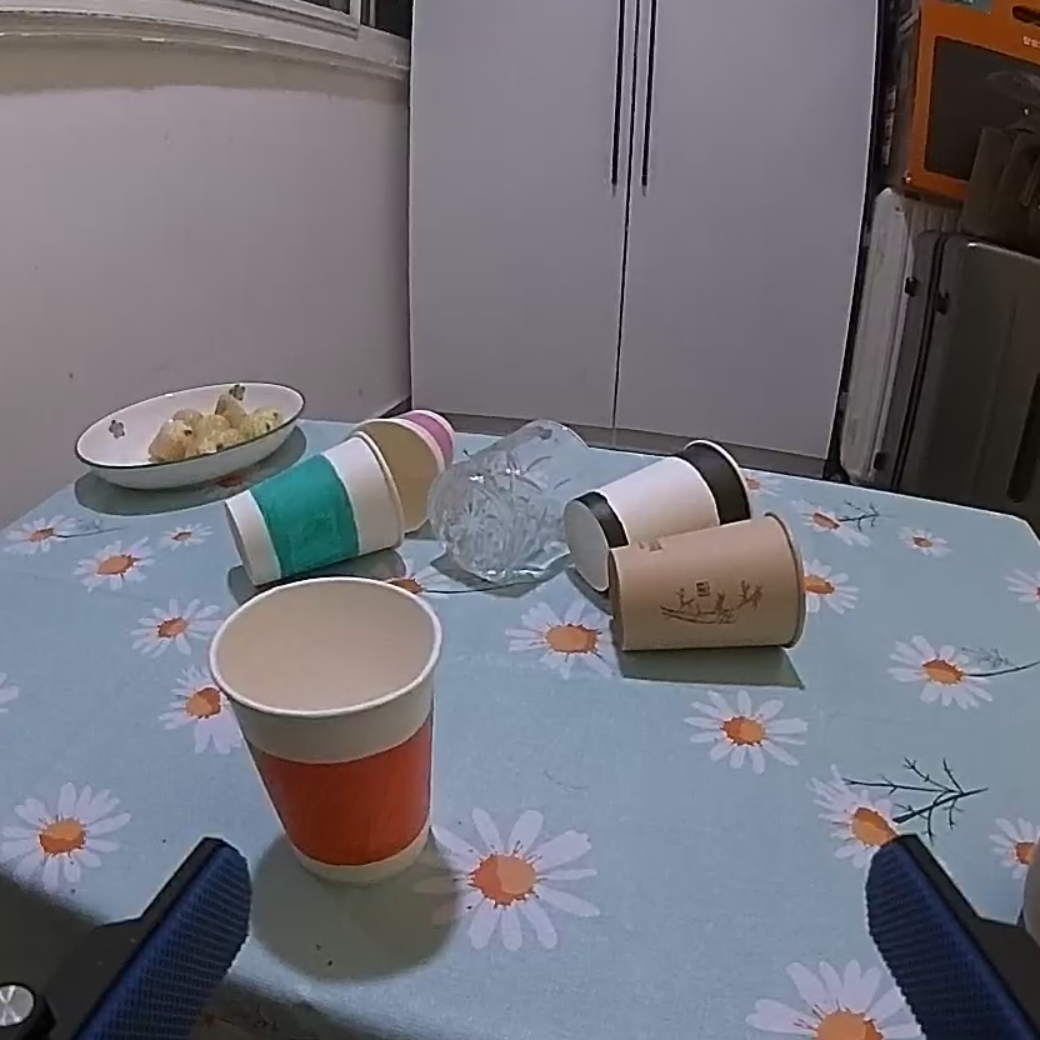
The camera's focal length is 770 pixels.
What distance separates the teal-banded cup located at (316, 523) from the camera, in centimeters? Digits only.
40.8
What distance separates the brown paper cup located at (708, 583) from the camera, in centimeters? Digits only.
35.3
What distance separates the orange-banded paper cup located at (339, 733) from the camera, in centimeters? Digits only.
21.1
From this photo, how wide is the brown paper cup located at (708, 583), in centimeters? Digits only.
5.7
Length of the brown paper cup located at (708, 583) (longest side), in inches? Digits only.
3.6
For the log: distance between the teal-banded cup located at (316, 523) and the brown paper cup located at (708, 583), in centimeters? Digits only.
21.4
